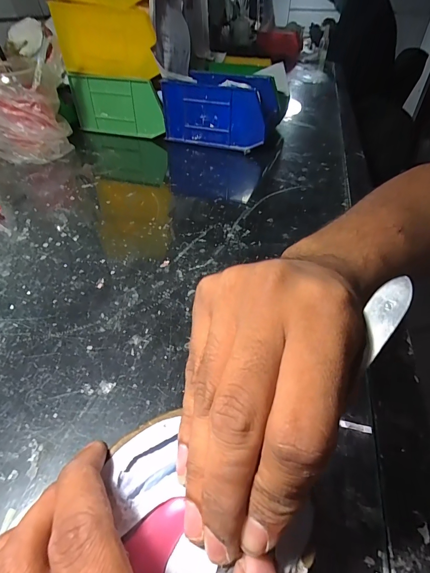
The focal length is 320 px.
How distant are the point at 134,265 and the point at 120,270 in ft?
0.044

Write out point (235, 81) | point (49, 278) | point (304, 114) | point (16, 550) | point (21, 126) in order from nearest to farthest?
point (16, 550) < point (49, 278) < point (21, 126) < point (235, 81) < point (304, 114)

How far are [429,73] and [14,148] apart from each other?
6.209ft

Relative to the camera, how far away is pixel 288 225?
13.28 inches

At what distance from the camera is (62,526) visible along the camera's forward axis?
101 mm

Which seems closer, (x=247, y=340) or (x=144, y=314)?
(x=247, y=340)

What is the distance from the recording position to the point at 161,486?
0.137 m

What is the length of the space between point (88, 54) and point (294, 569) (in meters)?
0.655

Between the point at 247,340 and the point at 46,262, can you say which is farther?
the point at 46,262

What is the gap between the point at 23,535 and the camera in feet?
0.343

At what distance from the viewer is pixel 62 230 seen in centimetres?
32.7

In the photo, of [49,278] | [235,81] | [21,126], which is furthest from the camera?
[235,81]

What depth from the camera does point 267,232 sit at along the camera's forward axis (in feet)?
1.080

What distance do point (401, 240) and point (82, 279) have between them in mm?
245

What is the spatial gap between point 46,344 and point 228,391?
6.60 inches

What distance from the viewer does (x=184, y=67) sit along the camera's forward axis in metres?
0.507

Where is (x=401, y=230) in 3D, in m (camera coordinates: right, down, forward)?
(0.125, -0.038, 0.211)

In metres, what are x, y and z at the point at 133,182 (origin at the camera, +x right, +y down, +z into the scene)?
(-0.158, -0.202, 0.611)

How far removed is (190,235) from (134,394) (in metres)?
0.177

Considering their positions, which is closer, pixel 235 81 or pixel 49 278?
pixel 49 278

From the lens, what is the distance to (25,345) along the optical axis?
22.0 cm

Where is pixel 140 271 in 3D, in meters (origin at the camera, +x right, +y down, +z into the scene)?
(-0.066, -0.014, 0.282)

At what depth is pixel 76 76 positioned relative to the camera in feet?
1.682
